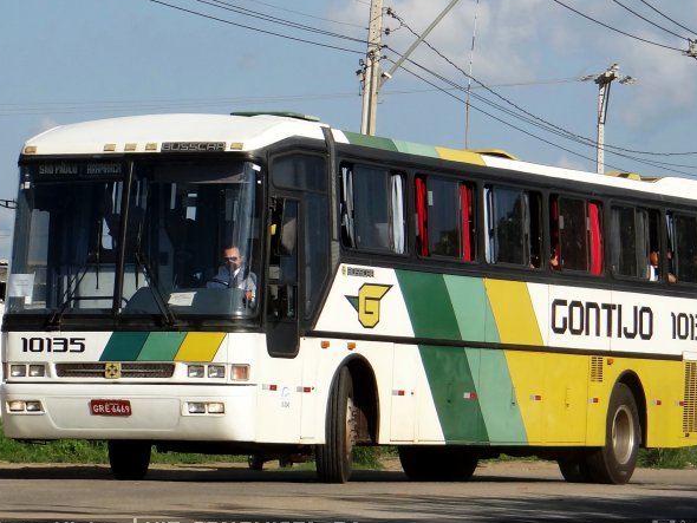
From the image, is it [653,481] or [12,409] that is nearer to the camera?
[12,409]

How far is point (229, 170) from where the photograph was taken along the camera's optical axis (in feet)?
57.0

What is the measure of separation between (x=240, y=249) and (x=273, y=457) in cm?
361

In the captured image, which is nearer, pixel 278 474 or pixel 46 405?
pixel 46 405

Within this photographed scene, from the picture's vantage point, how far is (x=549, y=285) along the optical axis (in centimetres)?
2132

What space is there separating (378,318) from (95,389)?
3005 millimetres

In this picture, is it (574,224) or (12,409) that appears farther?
(574,224)

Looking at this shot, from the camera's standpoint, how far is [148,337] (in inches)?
673

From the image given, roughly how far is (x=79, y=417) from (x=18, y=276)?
1501 millimetres

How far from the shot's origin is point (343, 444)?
1794 centimetres

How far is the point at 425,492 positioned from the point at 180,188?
11.8 ft

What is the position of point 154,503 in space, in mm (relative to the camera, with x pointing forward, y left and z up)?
(14154, 1451, -1808)

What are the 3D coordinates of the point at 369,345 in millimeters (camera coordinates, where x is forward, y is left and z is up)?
(18451, -201, -817)

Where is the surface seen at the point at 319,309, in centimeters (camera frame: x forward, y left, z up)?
(1777, 27, -45)

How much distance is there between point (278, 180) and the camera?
1758 centimetres

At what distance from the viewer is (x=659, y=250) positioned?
2323cm

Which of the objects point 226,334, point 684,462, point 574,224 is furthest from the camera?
point 684,462

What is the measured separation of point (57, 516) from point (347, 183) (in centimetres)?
668

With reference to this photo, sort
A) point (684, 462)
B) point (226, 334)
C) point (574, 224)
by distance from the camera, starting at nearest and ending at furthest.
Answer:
point (226, 334), point (574, 224), point (684, 462)

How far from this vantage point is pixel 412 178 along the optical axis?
1950cm

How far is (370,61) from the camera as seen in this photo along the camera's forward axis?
3146 centimetres

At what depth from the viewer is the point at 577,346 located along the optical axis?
21719 millimetres

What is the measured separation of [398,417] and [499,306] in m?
2.21
